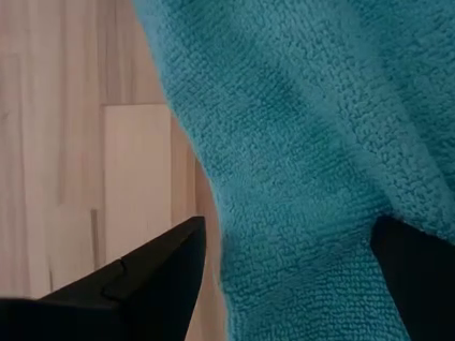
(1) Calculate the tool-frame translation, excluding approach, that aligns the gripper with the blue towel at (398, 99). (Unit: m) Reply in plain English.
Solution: The sideways and vertical offset from the gripper's axis to the blue towel at (398, 99) is 0.027 metres right and 0.042 metres up.
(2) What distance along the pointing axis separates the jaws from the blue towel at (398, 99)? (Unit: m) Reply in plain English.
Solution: Counting only the direction the gripper points, the blue towel at (398, 99) is ahead of the jaw tips by 0.005 metres.
